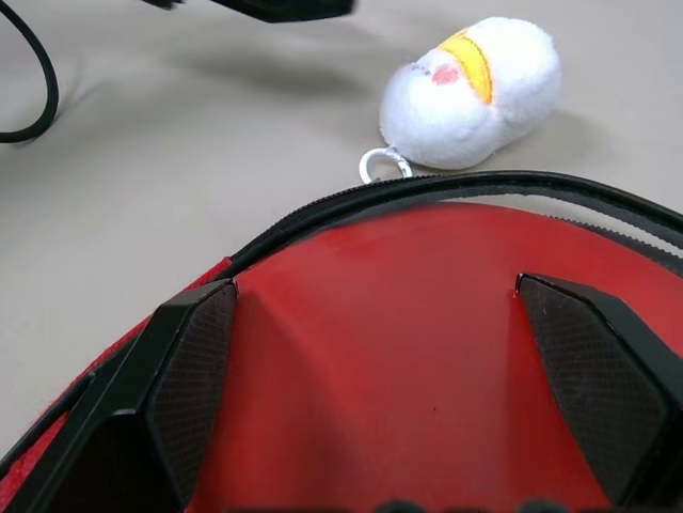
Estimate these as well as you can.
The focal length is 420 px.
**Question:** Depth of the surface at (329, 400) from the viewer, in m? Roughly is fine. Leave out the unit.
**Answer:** 0.09

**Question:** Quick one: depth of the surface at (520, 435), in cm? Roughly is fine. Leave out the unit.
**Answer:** 8

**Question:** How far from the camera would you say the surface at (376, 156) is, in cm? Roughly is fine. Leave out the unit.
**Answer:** 16

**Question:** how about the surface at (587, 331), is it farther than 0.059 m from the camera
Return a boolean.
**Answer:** true

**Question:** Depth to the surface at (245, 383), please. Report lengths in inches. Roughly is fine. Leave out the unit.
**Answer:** 4

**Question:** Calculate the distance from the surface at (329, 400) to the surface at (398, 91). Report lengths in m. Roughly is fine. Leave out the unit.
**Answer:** 0.11

